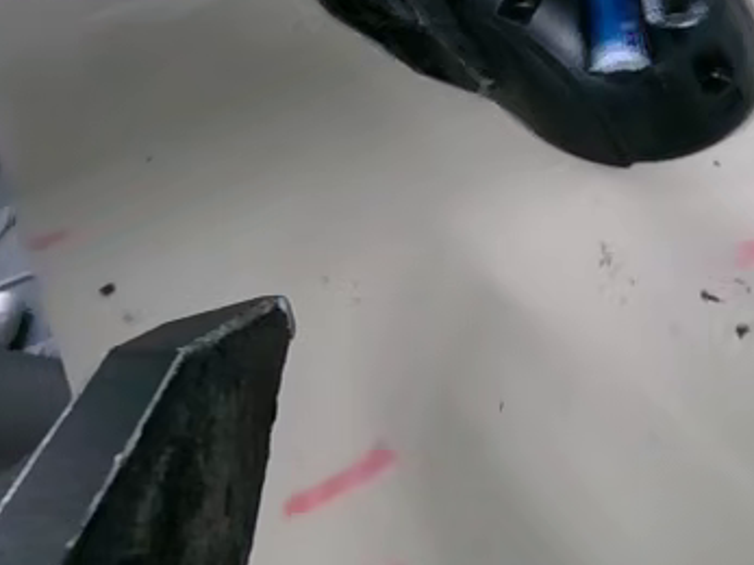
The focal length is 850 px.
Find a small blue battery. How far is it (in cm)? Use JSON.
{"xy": [611, 16], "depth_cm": 17.7}
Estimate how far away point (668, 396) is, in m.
0.14
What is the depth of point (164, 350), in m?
0.07
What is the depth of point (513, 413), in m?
0.15
